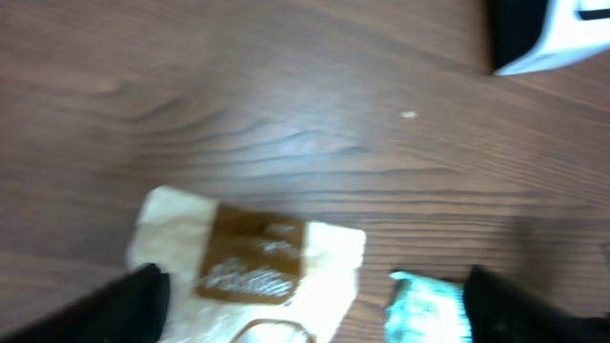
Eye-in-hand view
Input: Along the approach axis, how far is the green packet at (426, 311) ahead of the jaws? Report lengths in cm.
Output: 11.4 centimetres
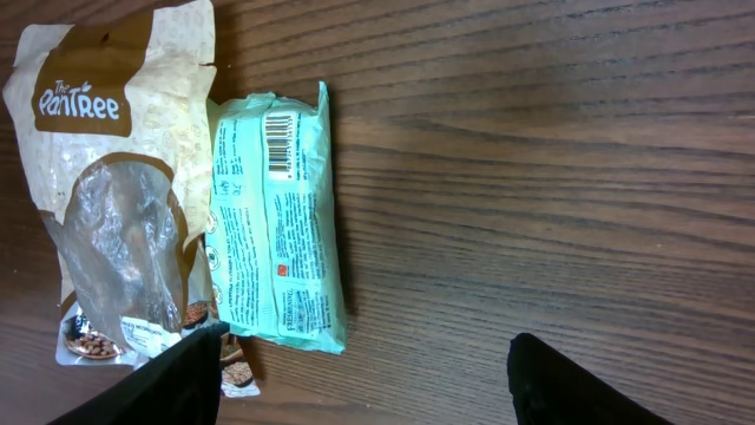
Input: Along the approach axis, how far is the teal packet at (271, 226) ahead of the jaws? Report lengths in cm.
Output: 8.8 centimetres
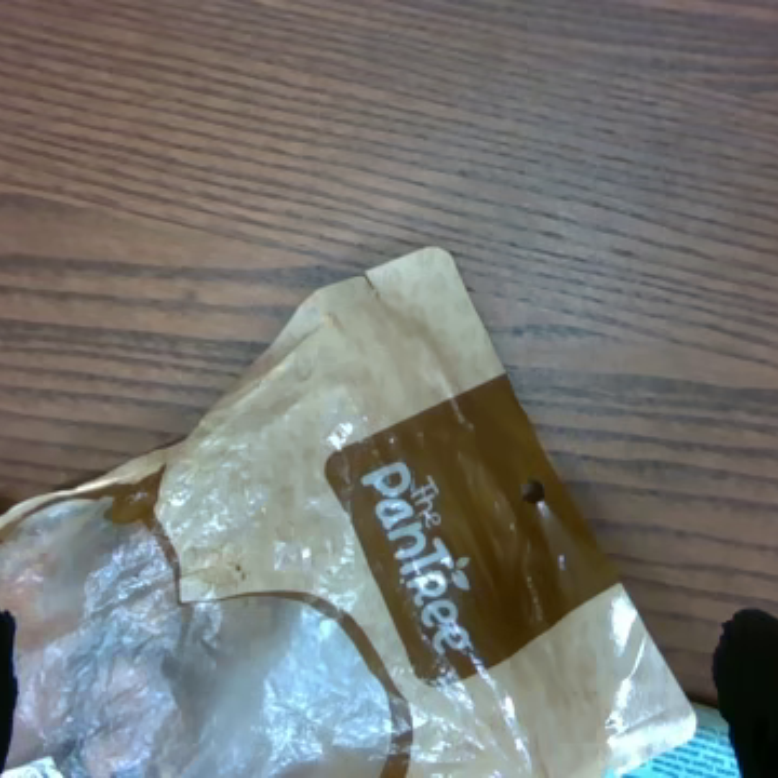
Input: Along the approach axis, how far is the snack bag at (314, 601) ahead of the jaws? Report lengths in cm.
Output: 8.0 centimetres
